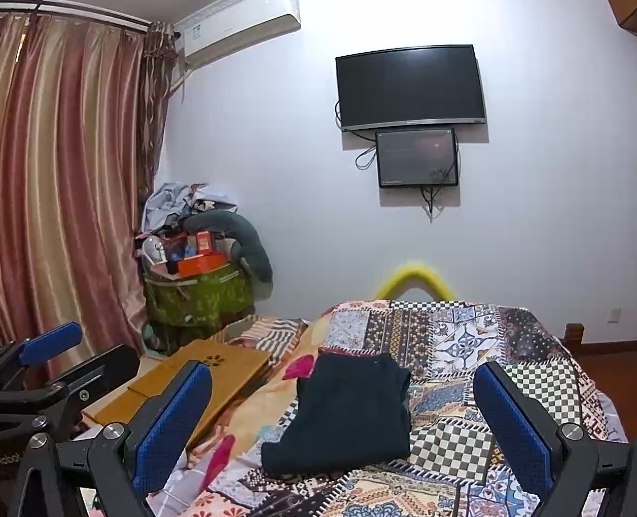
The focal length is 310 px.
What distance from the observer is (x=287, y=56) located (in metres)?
1.601

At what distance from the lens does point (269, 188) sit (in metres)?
1.828

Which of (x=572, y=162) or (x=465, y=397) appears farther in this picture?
(x=572, y=162)

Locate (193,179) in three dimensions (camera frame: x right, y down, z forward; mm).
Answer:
(-876, -559, 2026)

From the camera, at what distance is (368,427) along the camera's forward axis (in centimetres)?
45.6

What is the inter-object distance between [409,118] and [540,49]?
90.6 centimetres

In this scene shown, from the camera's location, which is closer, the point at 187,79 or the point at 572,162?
the point at 572,162

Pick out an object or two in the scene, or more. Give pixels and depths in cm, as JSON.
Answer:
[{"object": "pants", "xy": [350, 419], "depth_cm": 49.0}]

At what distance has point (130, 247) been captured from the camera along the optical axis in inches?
68.32

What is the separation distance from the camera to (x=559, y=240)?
50.49 inches

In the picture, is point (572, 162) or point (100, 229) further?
point (100, 229)

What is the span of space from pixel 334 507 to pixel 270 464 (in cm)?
17.8

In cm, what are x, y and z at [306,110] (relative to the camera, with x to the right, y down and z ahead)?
(-7.8, -84.0, 164.0)

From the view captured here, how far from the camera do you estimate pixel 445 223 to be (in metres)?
1.507

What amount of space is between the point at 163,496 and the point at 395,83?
1760 mm

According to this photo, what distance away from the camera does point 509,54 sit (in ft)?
3.774

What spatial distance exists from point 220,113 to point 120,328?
1466 millimetres

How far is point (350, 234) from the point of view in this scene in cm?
171.0
